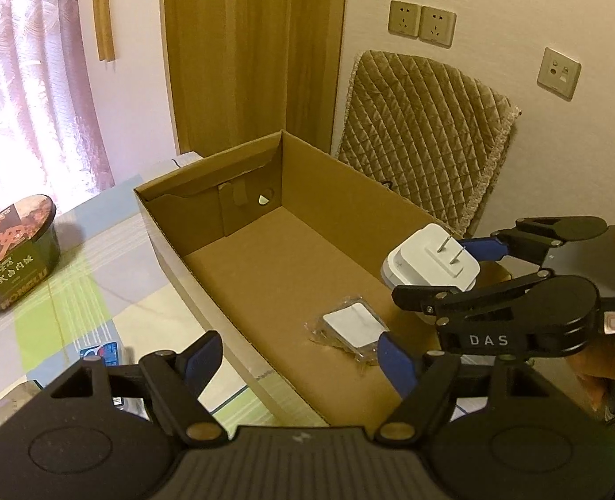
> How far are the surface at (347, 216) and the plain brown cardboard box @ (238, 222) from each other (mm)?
It's about 154 millimeters.
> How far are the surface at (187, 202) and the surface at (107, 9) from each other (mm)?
It's about 684 millimeters.
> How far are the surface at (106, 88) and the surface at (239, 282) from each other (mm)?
It's about 864 millimeters.
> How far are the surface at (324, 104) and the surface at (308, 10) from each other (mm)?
It's about 286 millimeters.
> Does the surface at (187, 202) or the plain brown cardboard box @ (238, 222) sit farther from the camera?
That would be the plain brown cardboard box @ (238, 222).
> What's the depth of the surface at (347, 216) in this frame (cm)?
That's 40.5 centimeters.
